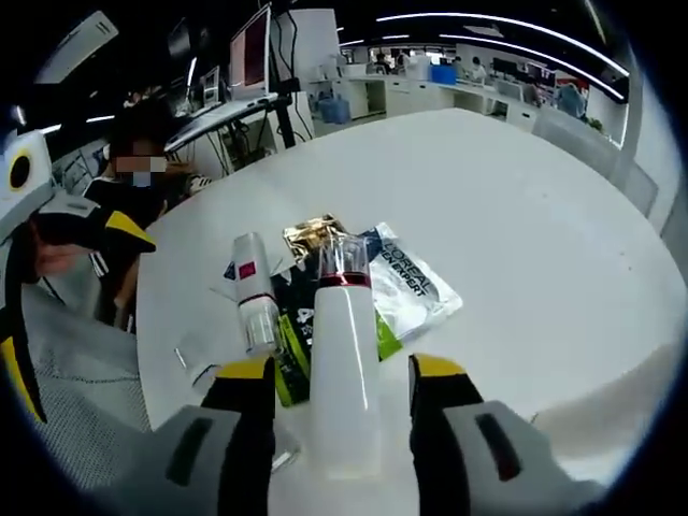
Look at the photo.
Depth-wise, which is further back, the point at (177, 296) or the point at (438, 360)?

the point at (177, 296)

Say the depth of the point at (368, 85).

about 282.9cm

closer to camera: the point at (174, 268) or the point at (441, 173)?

the point at (174, 268)

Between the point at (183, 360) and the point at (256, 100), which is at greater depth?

the point at (256, 100)

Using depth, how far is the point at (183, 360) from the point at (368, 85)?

about 394.2cm

